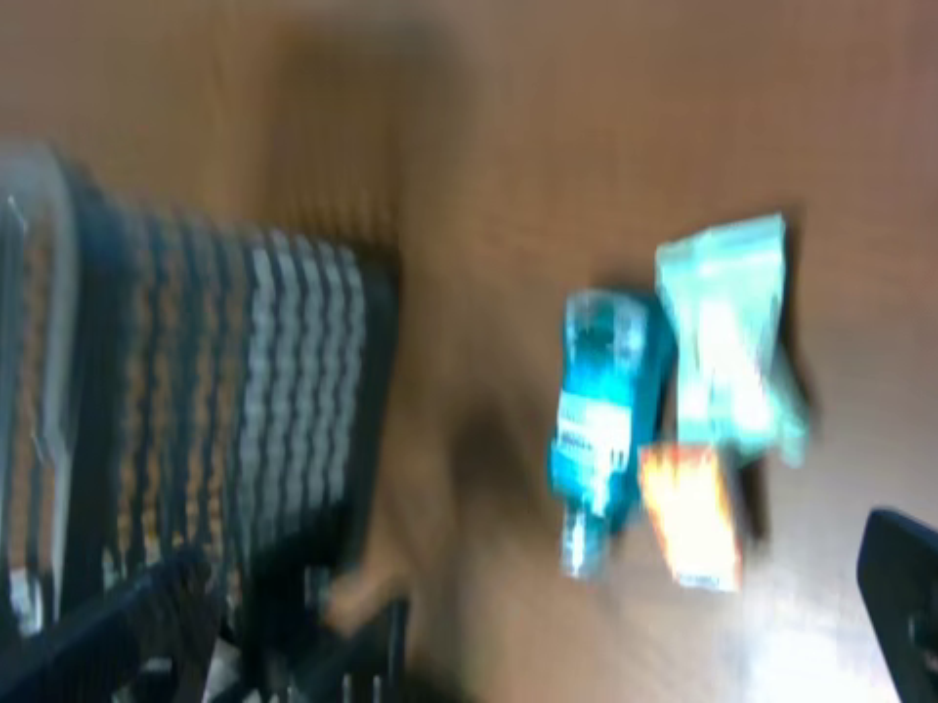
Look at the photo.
width across the blue mouthwash bottle at (616, 330) (mm): 66
the blue mouthwash bottle at (616, 330) longest dimension (mm): 188
